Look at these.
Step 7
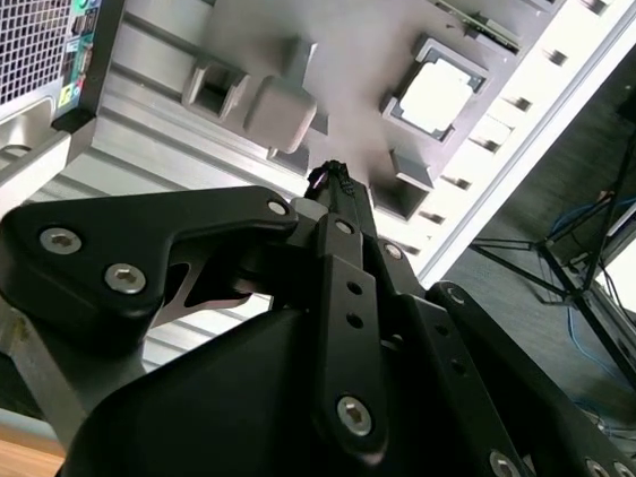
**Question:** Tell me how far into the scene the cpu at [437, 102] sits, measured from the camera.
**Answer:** 0.331 m

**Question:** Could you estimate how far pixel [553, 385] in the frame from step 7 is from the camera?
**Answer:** 0.103 m

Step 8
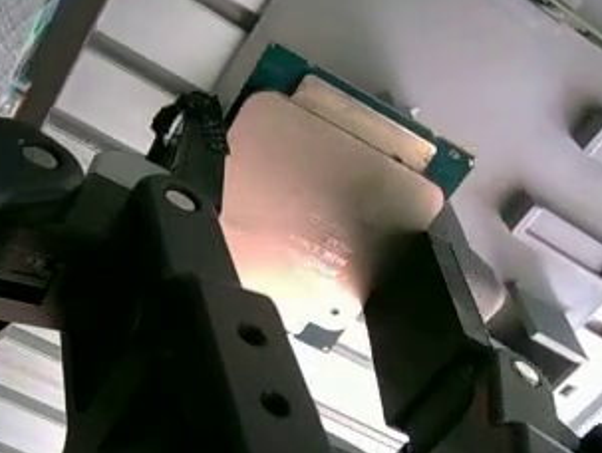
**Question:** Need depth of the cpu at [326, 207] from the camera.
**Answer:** 0.153 m

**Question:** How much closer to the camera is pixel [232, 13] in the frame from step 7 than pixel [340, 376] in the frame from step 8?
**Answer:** 0.104 m

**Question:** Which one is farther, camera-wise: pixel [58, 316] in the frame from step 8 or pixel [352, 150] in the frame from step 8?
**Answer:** pixel [352, 150] in the frame from step 8

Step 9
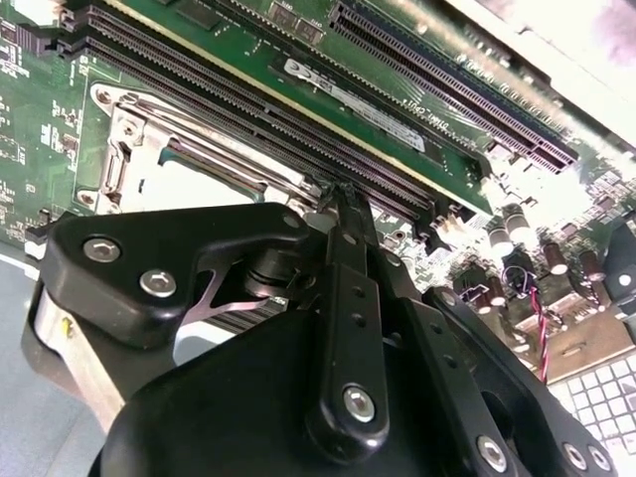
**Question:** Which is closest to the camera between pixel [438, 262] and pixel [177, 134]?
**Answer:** pixel [177, 134]

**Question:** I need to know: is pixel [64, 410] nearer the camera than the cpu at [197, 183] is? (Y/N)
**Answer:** N

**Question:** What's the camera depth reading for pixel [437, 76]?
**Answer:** 0.112 m

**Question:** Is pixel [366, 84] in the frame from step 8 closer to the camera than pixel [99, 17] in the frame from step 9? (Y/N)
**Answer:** N

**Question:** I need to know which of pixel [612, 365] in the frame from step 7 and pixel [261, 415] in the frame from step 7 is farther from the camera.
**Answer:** pixel [612, 365] in the frame from step 7

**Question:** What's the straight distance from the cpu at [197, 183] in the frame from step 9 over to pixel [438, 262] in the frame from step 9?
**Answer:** 0.110 m

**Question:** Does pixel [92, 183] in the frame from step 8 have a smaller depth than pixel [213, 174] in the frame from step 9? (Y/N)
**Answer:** Y

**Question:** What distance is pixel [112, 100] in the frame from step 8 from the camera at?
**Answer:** 0.340 m

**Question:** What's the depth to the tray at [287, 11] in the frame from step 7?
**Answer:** 0.313 m

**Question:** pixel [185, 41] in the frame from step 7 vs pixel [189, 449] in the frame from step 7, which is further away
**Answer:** pixel [185, 41] in the frame from step 7

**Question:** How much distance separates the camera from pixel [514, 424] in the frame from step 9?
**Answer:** 0.090 m

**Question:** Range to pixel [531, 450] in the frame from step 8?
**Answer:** 0.100 m

